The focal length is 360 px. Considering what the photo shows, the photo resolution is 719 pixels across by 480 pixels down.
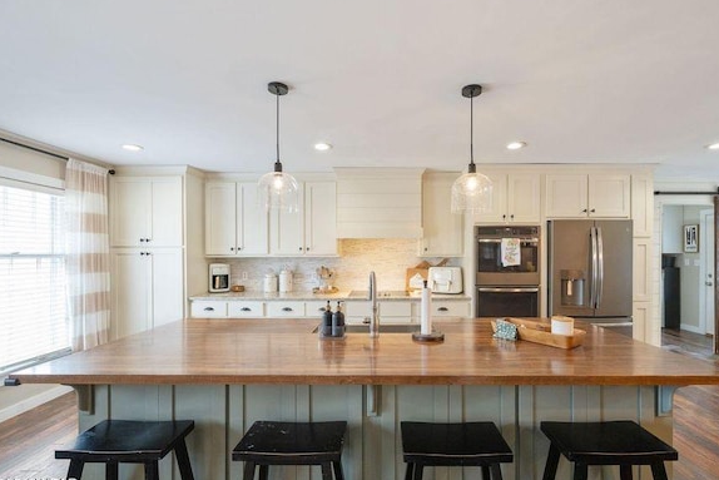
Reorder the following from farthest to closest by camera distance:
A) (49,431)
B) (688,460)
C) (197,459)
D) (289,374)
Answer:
1. (49,431)
2. (688,460)
3. (197,459)
4. (289,374)

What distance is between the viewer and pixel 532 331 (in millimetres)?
1926

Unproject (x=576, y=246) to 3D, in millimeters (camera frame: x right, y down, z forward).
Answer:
(2219, 65, 3531)

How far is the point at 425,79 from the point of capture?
6.15 feet

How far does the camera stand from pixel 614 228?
11.6 ft

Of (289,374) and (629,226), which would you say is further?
(629,226)

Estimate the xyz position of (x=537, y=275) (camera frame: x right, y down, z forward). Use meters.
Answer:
(1.84, 0.36, 3.58)

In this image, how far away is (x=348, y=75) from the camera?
1859 mm

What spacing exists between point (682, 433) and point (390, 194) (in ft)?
10.4

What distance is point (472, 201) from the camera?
2140 mm

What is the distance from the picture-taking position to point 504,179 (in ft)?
12.1

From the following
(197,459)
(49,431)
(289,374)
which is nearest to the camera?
(289,374)

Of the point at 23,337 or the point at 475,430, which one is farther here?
the point at 23,337

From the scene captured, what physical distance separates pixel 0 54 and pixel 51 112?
31.8 inches

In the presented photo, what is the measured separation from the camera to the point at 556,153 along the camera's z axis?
3239 millimetres

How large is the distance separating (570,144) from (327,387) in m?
2.78

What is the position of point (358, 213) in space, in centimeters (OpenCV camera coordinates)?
(0, -29, 396)

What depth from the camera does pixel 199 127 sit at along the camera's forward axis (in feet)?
8.86

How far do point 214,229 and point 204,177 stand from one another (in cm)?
62

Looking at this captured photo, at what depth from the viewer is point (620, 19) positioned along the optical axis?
1350 millimetres

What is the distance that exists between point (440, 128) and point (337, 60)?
1.16 metres

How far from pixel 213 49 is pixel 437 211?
9.45 ft

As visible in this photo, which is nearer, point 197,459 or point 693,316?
point 197,459
